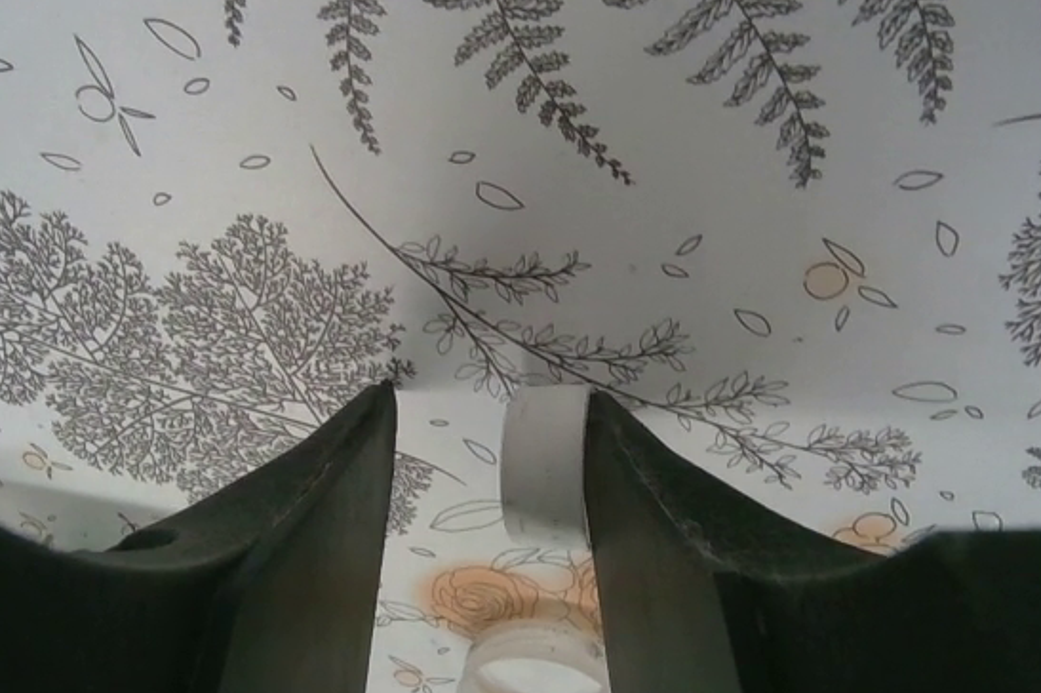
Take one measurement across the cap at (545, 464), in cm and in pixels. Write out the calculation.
Real span ~ 2.9 cm
Edge pixels: (545, 387), (545, 543)
Span in the image = 543 - 387 = 156 px
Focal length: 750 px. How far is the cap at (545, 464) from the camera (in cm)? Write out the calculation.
Distance = focal length * real span / span in the image = 750 * 2.9 / 156 = 13.9 cm
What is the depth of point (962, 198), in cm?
11.9
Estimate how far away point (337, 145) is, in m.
0.129
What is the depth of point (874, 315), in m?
0.132
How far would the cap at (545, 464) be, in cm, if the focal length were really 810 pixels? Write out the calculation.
Distance = focal length * real span / span in the image = 810 * 2.9 / 156 = 15.1 cm
